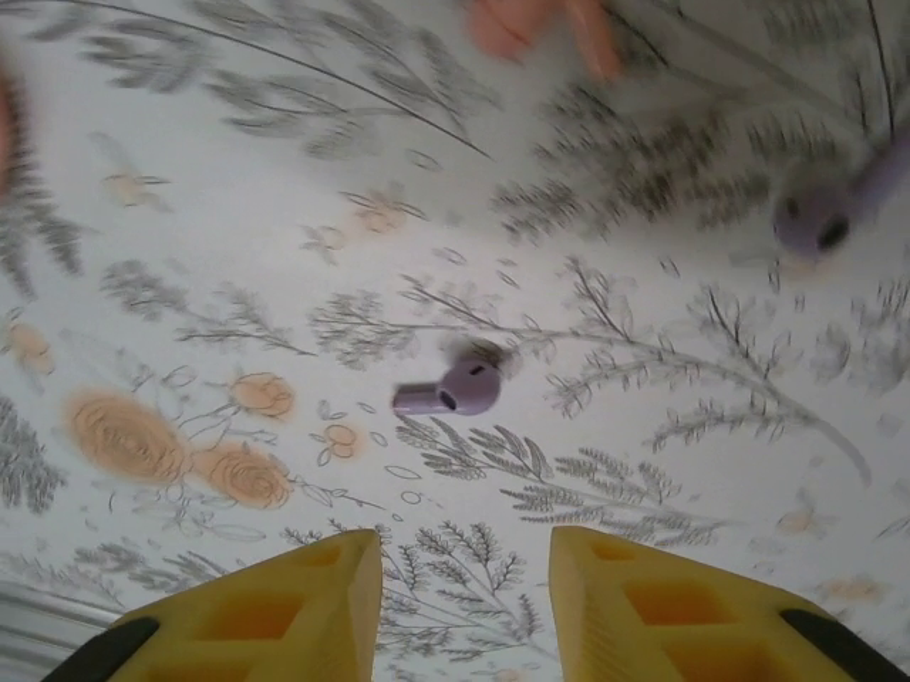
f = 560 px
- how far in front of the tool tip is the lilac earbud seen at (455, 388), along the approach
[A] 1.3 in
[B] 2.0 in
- [B]
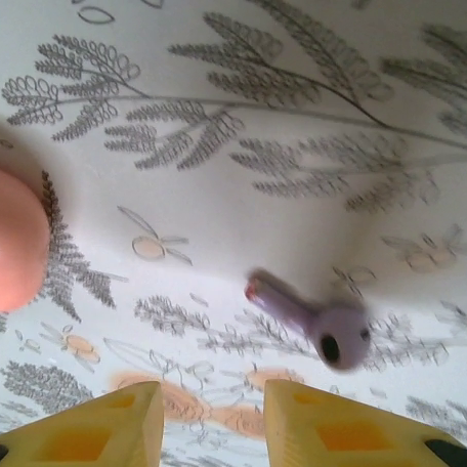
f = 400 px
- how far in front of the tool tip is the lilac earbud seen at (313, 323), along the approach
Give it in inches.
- 0.6 in.
